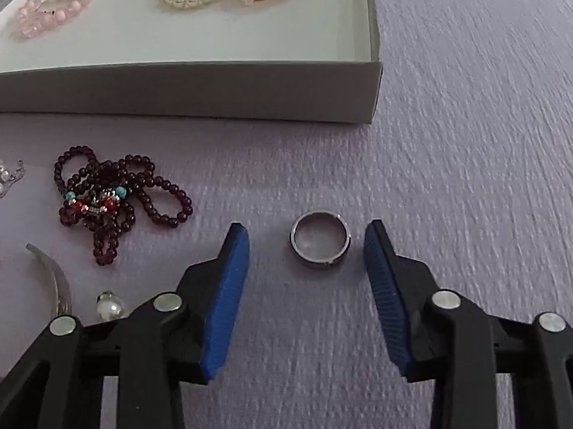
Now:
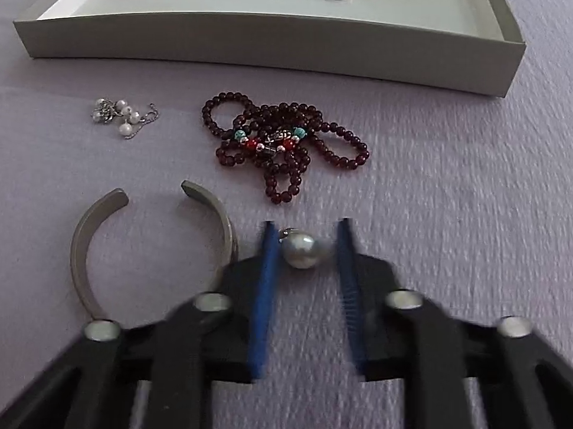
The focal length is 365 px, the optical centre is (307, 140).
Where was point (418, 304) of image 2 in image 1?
on the gripper
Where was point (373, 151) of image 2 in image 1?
[199, 204]
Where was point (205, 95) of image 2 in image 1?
[61, 149]
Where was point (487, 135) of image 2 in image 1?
[339, 175]
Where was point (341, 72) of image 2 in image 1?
[181, 114]
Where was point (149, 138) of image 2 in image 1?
[15, 196]
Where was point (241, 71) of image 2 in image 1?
[94, 119]
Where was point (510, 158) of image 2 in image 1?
[365, 202]
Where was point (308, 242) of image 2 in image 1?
[115, 309]
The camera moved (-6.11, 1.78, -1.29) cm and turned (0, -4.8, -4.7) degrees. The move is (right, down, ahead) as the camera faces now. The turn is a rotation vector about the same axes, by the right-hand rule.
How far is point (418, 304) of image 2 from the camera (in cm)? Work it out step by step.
Same point in image 1: it moves with the camera, so can't triangulate
Estimated depth ~ 7.4 cm
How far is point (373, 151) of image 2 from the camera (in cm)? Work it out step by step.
Same point in image 1: (199, 204)
Lens distortion: small
Corrected for the turn = (199, 204) rotated by (0, 4.8, 4.7) degrees = (227, 195)
Parallax in x = 227 - 373 = -146 px
Pixels from centre = 227 - 307 = -80 px
Depth = (focal length * move right - pixels from centre * move ahead) / parallax = (365 * (-6.11) - (-80) * (-1.29)) / (-146) = (-2230.15 - 103.2) / (-146) = -2333.35 / (-146) = 16.0 cm
